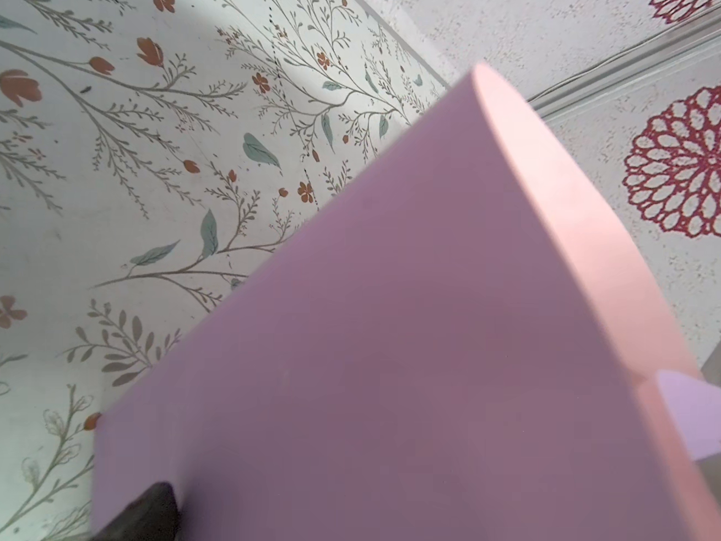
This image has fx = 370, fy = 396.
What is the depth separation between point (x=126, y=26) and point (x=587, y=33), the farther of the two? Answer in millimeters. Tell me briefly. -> By about 347 mm.
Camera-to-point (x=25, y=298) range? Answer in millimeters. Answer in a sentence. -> The camera is 151 mm from point (x=25, y=298).
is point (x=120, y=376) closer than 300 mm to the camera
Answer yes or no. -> Yes.
